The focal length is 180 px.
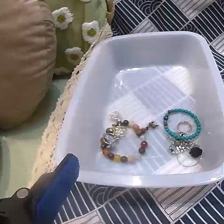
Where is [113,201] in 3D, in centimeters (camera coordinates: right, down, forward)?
(-0.2, 12.0, 22.4)

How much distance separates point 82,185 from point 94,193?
24mm

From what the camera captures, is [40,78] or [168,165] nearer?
[168,165]

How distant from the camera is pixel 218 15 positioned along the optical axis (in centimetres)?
31.2

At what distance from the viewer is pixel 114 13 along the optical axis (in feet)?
1.237

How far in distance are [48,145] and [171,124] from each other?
0.207 meters

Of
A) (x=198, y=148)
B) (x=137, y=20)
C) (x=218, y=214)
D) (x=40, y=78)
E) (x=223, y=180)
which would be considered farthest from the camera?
(x=137, y=20)

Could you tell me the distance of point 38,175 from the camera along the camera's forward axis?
0.269 meters

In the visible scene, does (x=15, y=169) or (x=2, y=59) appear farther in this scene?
(x=15, y=169)

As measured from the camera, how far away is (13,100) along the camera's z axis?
11.37 inches

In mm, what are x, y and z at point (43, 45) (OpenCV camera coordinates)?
(-109, -98, 251)

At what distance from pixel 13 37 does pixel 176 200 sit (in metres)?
0.316

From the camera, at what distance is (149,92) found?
0.327m

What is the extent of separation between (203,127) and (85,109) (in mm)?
178

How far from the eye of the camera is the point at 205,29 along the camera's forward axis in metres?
0.342

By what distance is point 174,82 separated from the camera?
0.327m

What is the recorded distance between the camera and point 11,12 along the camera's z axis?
207 millimetres

